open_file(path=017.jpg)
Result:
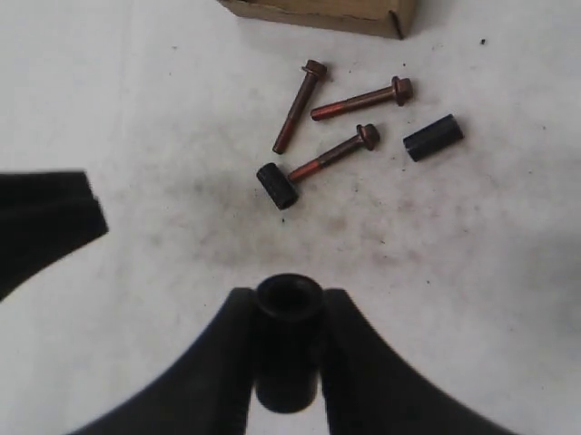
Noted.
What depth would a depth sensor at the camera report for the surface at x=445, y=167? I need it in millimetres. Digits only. 294
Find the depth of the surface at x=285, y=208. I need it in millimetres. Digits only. 338
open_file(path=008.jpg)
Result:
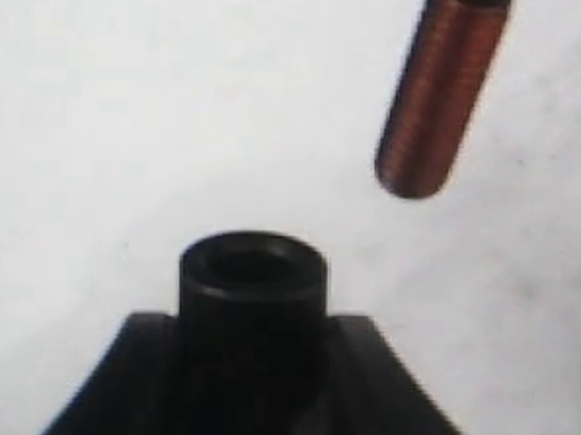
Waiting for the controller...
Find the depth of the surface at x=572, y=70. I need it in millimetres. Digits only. 427
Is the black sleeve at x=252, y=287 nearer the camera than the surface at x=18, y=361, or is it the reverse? black sleeve at x=252, y=287
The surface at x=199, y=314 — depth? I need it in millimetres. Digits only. 108
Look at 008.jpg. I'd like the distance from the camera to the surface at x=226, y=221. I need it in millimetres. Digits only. 481
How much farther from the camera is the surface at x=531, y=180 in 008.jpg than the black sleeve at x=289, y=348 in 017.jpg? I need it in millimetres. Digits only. 308
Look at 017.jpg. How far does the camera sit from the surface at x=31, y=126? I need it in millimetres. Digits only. 484
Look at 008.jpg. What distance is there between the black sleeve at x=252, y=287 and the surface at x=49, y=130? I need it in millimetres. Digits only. 490
